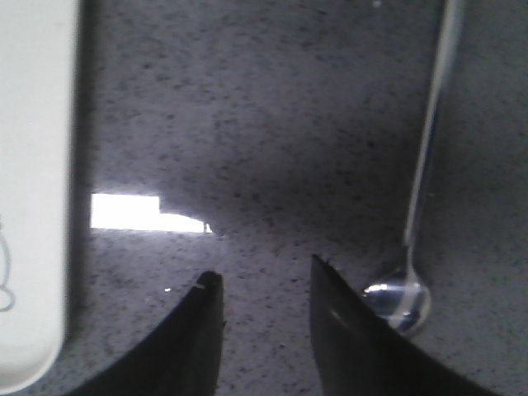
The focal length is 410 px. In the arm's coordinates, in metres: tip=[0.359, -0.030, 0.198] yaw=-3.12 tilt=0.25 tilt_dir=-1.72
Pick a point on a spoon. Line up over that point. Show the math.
Spoon: at (398, 297)
Where the gripper would land: (262, 235)
Offset right in the picture ≈ 0.067 m
Offset up in the picture ≈ -0.033 m
Picture right, in the arm's axes = (cos(yaw), sin(yaw)) = (cos(-3.12), sin(-3.12)) = (-1.000, -0.022)
Picture up, in the arm's axes = (-sin(yaw), cos(yaw)) = (0.022, -1.000)
Move = offset right * picture right + offset up * picture up = 0.067 * (-1.000, -0.022) + (-0.033) * (0.022, -1.000) = (-0.068, 0.032) m
New position = tip + move = (0.359, -0.030) + (-0.068, 0.032) = (0.291, 0.002) m
Distance to move = sqrt((-0.068)^2 + 0.032^2) = 0.075 m
Lined up before moving (within 0.02 m)? 0.075 >= 0.02, so no
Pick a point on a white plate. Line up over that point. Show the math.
White plate: at (37, 28)
Where the gripper would land: (262, 235)
Offset right in the picture ≈ -0.096 m
Offset up in the picture ≈ 0.097 m
Picture right, in the arm's axes = (cos(yaw), sin(yaw)) = (cos(-3.12), sin(-3.12)) = (-1.000, -0.022)
Picture up, in the arm's axes = (-sin(yaw), cos(yaw)) = (0.022, -1.000)
Move = offset right * picture right + offset up * picture up = -0.096 * (-1.000, -0.022) + 0.097 * (0.022, -1.000) = (0.098, -0.095) m
New position = tip + move = (0.359, -0.030) + (0.098, -0.095) = (0.457, -0.125) m
Distance to move = sqrt(0.098^2 + (-0.095)^2) = 0.136 m
Lined up before moving (within 0.02 m)? 0.136 >= 0.02, so no
